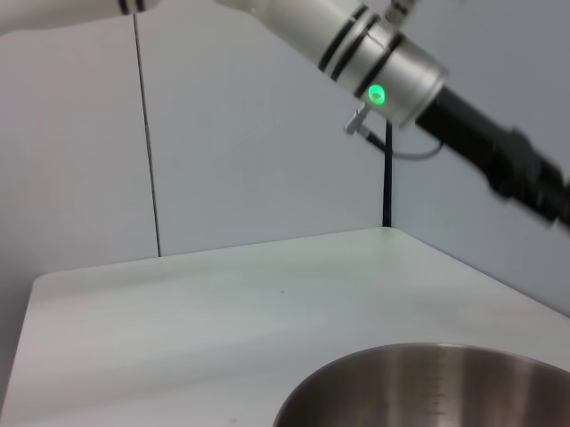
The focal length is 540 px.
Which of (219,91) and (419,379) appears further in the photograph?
(219,91)

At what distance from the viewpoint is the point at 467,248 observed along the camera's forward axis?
0.797 meters

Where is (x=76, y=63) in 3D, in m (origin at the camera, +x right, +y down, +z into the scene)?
(-0.292, -0.206, 0.741)

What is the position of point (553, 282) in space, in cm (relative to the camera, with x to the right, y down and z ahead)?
(31.4, 8.1, 65.2)

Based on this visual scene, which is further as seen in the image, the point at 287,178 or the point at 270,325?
the point at 287,178

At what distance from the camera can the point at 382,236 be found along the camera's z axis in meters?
0.936

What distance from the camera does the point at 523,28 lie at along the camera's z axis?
64.1 centimetres

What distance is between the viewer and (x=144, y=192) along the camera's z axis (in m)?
0.822

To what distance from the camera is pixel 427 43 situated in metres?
0.821

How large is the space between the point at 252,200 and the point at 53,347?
39.1 centimetres

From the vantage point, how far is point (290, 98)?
33.89 inches

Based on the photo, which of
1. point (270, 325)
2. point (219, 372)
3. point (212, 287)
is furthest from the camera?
point (212, 287)

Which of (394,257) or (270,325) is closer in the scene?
(270,325)

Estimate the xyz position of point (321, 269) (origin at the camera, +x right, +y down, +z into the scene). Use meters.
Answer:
(0.044, 0.080, 0.792)

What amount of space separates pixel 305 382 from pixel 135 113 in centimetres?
55.3

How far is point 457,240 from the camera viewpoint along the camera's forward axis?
0.816 meters

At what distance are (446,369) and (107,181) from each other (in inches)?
22.85

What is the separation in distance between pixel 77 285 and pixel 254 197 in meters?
0.297

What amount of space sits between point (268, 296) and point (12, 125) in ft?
1.363

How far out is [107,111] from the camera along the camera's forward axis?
2.530ft

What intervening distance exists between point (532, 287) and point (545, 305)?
2.8cm

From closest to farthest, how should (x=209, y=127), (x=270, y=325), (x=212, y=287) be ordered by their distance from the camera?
(x=270, y=325)
(x=212, y=287)
(x=209, y=127)

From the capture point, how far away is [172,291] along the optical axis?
727 millimetres
